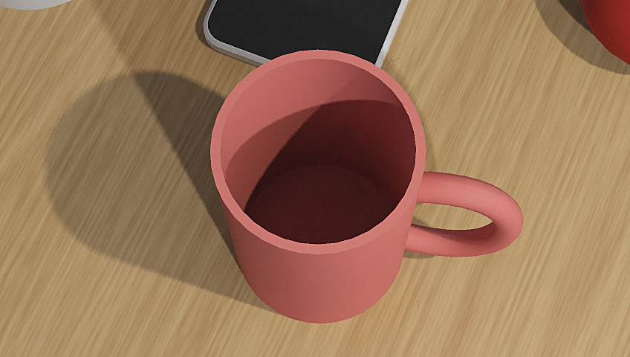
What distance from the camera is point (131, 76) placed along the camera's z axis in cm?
49.4

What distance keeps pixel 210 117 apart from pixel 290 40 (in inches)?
1.75

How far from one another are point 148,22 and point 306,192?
0.323 ft

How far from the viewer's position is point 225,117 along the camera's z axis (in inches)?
14.66

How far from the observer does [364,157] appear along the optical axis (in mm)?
453

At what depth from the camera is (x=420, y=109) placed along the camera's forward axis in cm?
48.9

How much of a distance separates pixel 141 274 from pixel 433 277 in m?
0.112

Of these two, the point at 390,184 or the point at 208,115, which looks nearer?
the point at 390,184

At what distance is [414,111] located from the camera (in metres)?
0.372

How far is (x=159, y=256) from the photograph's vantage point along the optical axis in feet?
1.548

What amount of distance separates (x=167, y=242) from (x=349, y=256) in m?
0.126

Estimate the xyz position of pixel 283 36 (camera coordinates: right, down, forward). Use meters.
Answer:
(-0.013, -0.057, 0.490)

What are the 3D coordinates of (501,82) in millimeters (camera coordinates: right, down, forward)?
(75, -39, 492)

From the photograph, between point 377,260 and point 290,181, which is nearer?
point 377,260

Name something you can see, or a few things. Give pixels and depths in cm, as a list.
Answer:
- mug [335,184]: 47.6 cm

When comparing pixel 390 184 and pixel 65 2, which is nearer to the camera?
pixel 390 184

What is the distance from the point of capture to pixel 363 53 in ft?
1.599

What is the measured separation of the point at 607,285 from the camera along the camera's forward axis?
1.530 ft
